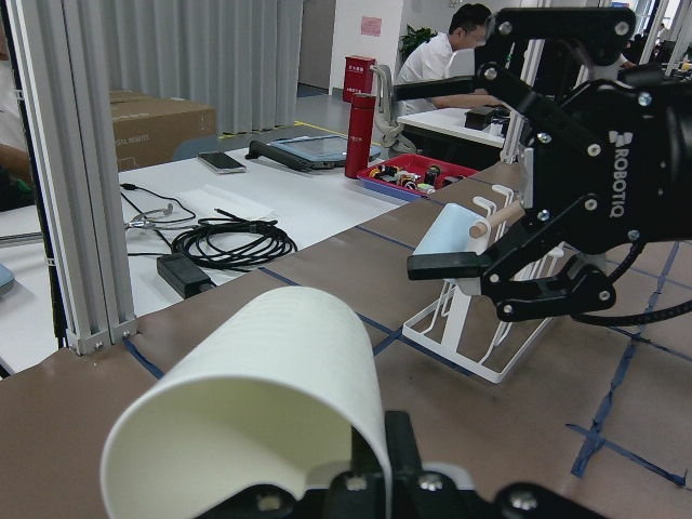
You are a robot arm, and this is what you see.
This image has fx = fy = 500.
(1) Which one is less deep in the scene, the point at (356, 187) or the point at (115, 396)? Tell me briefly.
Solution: Should be the point at (115, 396).
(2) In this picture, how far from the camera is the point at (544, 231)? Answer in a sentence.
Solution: I'd say 10 in.
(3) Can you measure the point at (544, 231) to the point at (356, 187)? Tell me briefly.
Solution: ~43 in
